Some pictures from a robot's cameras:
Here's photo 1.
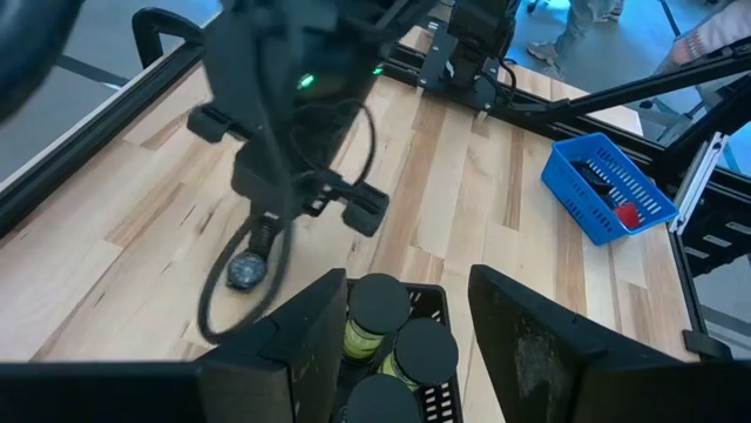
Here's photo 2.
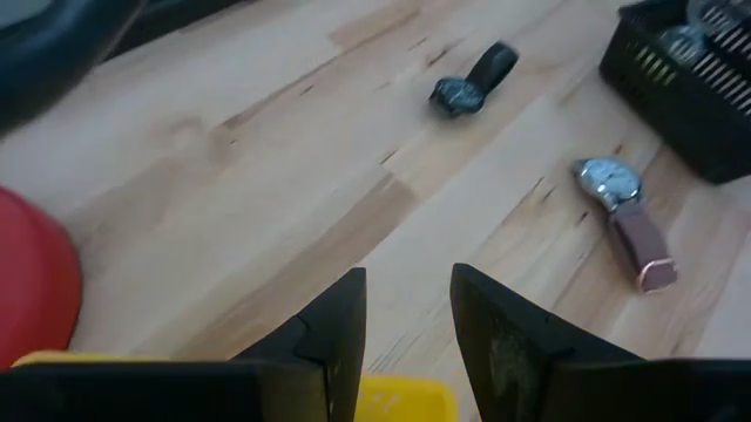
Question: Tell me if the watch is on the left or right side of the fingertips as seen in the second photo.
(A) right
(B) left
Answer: A

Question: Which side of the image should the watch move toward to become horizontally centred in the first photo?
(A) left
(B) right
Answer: B

